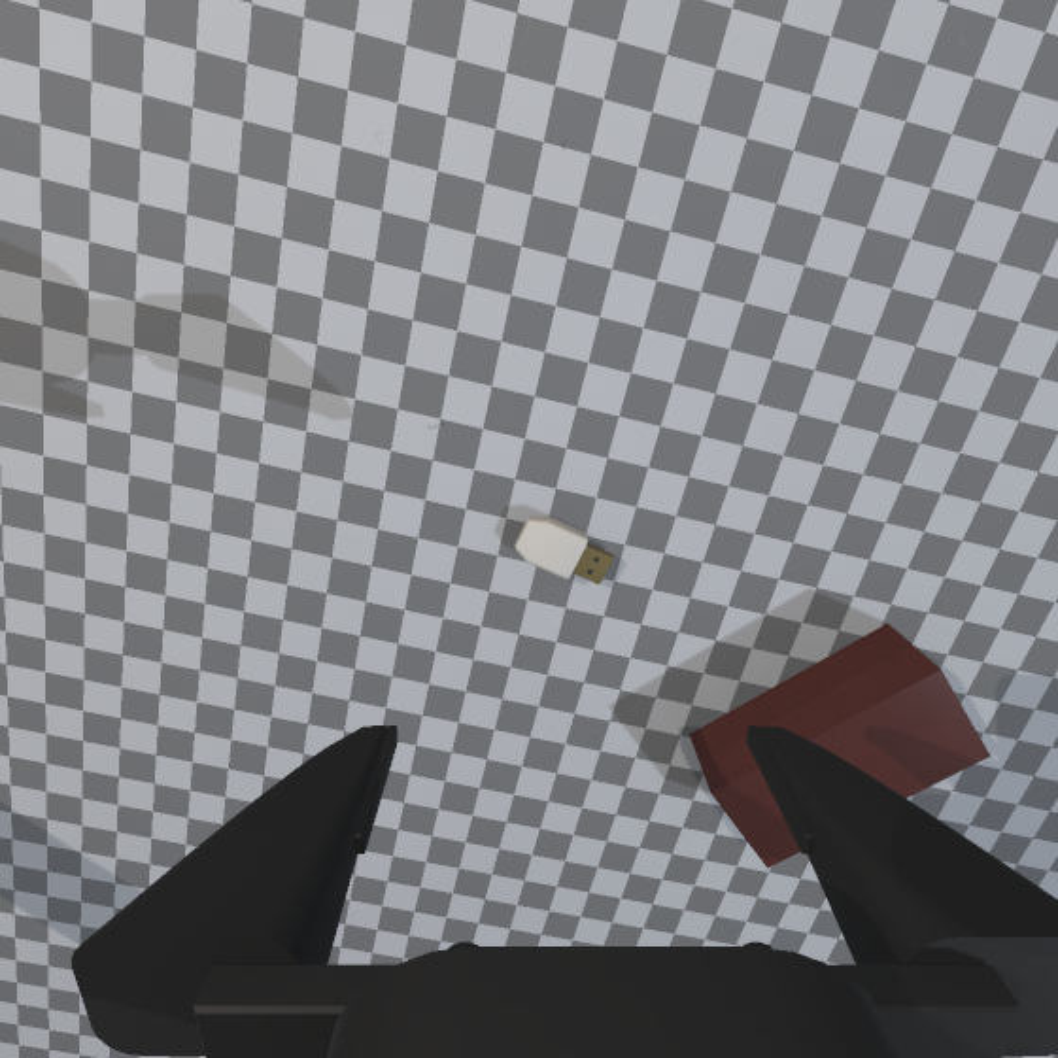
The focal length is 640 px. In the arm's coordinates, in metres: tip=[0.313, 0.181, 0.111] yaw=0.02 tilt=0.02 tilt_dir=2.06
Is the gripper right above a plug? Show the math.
Plug: pixel (562, 550)
Going straight down, the gripper lands at: (556, 560)
Offset right in the picture ≈ 0.002 m
Offset up in the picture ≈ 0.004 m
Picture right, in the arm's axes = (cos(yaw), sin(yaw)) = (cos(0.02), sin(0.02)) = (1.000, 0.020)
Picture up, in the arm's axes = (-sin(yaw), cos(yaw)) = (-0.020, 1.000)
Move = offset right × picture right + offset up × picture up = 0.002 × (1.000, 0.020) + 0.004 × (-0.020, 1.000) = (0.002, 0.004) m
New position = tip + move = (0.313, 0.181) + (0.002, 0.004) = (0.315, 0.185) m
Length of the move = √(0.002² + 0.004²) = 0.004 m
Lined up (within 0.02 m)? 0.004 < 0.02, so yes
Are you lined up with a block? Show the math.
Block: pixel (851, 716)
Going straight down, the gripper lands at: (556, 560)
Offset right in the picture ≈ 0.104 m
Offset up in the picture ≈ -0.049 m
Picture right, in the arm's axes = (cos(yaw), sin(yaw)) = (cos(0.02), sin(0.02)) = (1.000, 0.020)
Picture up, in the arm's axes = (-sin(yaw), cos(yaw)) = (-0.020, 1.000)
Move = offset right × picture right + offset up × picture up = 0.104 × (1.000, 0.020) + (-0.049) × (-0.020, 1.000) = (0.105, -0.047) m
New position = tip + move = (0.313, 0.181) + (0.105, -0.047) = (0.418, 0.134) m
Length of the move = √(0.105² + (-0.047)²) = 0.115 m
Lined up (within 0.02 m)? 0.115 ≥ 0.02, so no
